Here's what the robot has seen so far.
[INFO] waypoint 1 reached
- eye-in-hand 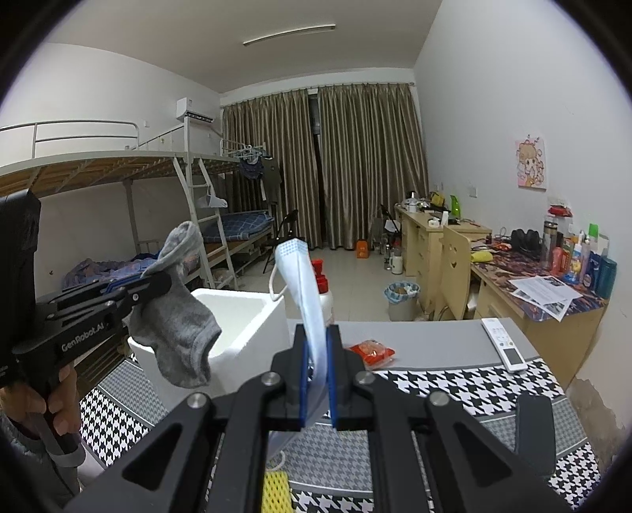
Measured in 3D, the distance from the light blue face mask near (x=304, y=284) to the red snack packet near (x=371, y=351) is 0.34 metres.
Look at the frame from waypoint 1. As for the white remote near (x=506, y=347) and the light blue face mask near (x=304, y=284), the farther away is the white remote.
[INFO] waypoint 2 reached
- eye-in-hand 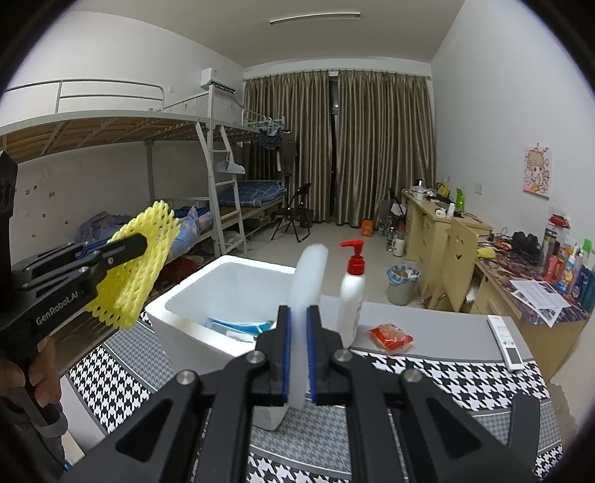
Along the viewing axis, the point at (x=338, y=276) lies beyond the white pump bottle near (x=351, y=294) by 1.83 metres.
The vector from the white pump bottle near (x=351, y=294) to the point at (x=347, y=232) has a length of 3.19 metres.
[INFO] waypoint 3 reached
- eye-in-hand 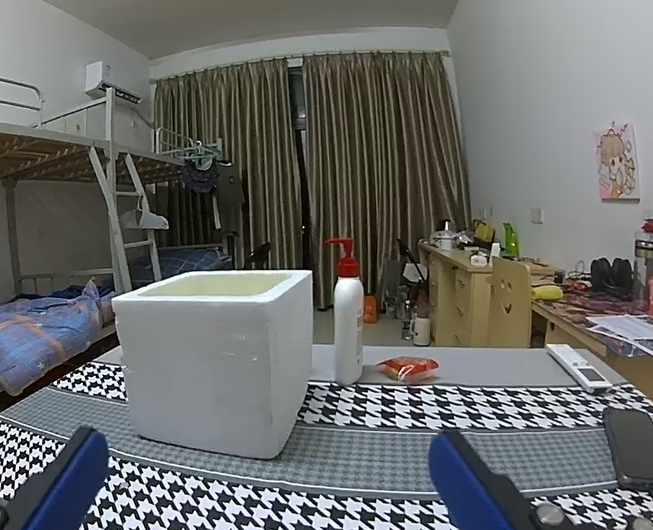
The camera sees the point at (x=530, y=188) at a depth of 2.23 metres.
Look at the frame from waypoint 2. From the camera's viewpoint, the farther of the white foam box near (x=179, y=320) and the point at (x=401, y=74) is the point at (x=401, y=74).
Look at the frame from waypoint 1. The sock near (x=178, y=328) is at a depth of 0.17 metres.
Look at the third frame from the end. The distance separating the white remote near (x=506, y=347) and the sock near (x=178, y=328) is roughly 0.53 metres.
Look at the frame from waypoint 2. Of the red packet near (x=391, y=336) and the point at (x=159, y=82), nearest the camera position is the red packet near (x=391, y=336).
